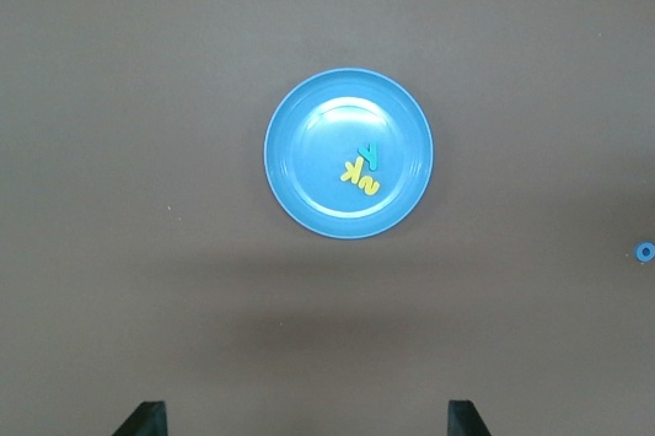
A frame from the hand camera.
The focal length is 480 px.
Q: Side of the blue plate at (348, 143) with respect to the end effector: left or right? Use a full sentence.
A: To reach the blue plate at (348, 143), the hand has to go right.
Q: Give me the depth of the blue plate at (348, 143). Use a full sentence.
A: Along the camera's viewing axis, the blue plate at (348, 143) is 572 mm out.
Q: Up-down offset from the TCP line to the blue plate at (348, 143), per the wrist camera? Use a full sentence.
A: For the arm to point straight at the blue plate at (348, 143), its up/down shift in the gripper's own frame is 132 mm up.
